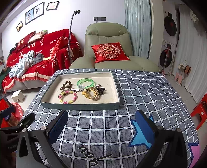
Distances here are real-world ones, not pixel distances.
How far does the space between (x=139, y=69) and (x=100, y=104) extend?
0.64 m

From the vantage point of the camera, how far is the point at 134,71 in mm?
462

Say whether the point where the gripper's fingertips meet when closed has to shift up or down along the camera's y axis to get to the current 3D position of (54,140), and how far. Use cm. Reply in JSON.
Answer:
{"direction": "down", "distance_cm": 1.9}

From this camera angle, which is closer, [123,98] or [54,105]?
[54,105]

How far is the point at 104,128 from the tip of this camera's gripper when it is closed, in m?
0.10

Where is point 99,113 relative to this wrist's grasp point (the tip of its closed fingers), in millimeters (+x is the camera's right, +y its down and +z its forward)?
(-6, 43, 111)

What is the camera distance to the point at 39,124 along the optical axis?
19.1 cm

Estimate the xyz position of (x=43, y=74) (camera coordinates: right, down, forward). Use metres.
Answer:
(-0.777, -0.193, 0.852)

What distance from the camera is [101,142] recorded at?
0.554 ft

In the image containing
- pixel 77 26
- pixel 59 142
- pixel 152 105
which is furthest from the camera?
pixel 77 26

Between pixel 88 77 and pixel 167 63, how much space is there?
1983 mm

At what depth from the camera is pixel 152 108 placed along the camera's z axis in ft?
0.80

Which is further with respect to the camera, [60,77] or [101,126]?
[60,77]

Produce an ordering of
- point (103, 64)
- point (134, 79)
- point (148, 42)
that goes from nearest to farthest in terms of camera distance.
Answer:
point (134, 79) < point (103, 64) < point (148, 42)

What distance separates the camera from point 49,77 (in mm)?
876

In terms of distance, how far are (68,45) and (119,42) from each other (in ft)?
2.49

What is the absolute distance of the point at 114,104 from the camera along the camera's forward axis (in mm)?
233

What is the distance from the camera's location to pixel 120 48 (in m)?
0.97

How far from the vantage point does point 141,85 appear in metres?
0.35

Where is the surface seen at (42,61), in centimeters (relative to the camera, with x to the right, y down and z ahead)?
(-101.5, -45.0, 103.1)

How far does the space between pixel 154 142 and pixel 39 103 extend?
390 mm

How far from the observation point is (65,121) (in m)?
0.09

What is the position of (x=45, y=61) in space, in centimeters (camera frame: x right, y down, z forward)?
(-92.5, -43.4, 101.6)

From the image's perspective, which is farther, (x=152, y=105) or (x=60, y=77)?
(x=60, y=77)

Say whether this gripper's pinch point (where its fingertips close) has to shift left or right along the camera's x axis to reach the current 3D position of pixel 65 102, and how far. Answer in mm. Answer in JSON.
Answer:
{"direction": "left", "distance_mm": 132}

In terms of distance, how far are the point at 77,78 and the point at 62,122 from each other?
34.2 centimetres

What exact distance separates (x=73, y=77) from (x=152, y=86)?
1.354ft
